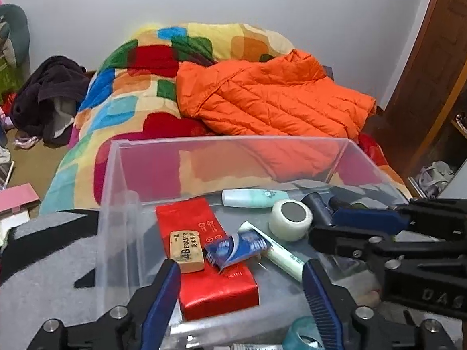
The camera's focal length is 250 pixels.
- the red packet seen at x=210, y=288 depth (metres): 0.16
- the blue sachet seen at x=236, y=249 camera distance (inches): 7
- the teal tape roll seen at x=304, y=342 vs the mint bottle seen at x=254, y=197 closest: teal tape roll
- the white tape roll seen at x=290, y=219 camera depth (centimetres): 23
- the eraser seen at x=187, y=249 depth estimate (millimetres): 176
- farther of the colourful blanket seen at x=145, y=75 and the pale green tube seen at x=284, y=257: colourful blanket
